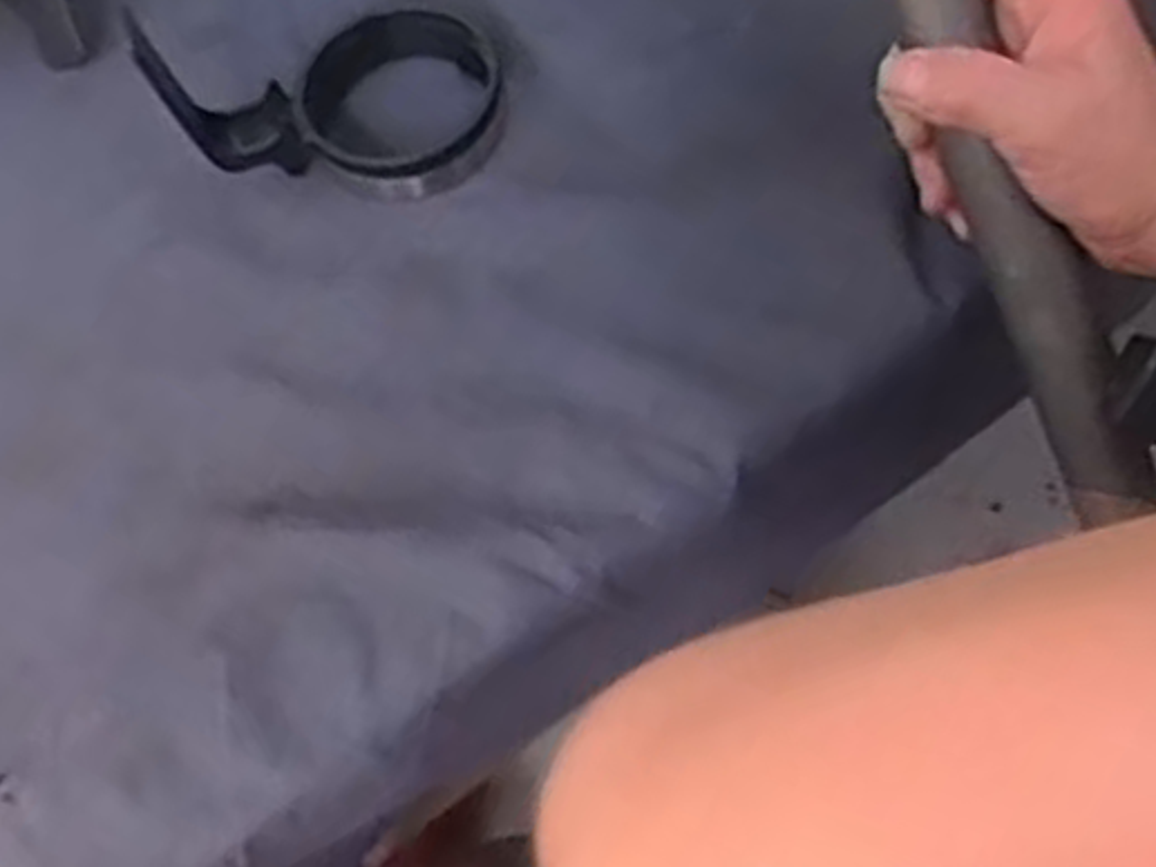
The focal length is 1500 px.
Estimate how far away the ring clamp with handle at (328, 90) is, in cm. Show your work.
Endpoints: (138, 69), (502, 61)
True span ~ 12.6 cm
Span in the image = sqrt((502 - 138)**2 + (69 - 61)**2) = 364 px
Depth = focal length * true span / span in the image = 1500 * 12.6 / 364 = 51.9 cm
